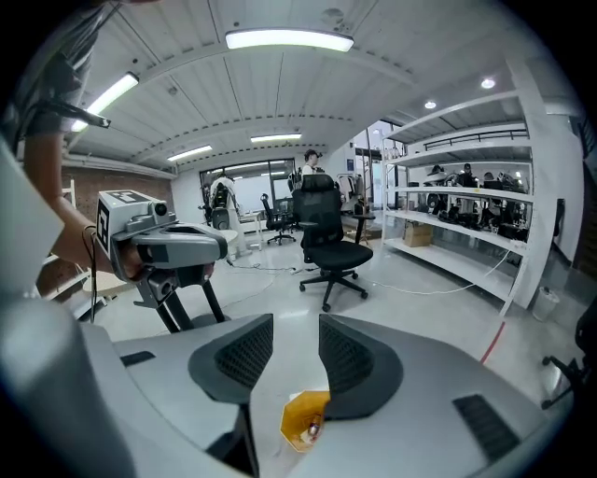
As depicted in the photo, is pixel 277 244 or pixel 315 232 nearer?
pixel 315 232

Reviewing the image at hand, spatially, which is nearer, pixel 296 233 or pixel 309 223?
pixel 309 223

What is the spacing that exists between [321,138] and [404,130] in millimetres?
3287

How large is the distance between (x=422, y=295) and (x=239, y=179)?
18.307 ft

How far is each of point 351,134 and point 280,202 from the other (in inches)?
126.65

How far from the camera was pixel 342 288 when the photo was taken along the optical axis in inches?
57.07

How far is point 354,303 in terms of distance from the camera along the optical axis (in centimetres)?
120.2

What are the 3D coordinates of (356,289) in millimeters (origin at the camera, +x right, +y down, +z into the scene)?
(595, 437, 1264)

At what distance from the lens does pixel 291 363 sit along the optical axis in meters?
0.76

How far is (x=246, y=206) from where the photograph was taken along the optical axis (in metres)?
4.96

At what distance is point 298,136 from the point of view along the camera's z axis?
10.124 feet

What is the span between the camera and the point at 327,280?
4.532 feet

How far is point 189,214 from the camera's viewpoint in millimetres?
4518

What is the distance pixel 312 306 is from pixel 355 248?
26.34 inches

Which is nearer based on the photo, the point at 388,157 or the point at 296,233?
the point at 388,157

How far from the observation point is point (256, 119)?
256.7cm

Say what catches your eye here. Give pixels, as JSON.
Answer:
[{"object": "bottle", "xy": [312, 428]}]

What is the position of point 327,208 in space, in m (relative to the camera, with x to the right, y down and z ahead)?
(0.340, -0.370, 1.418)
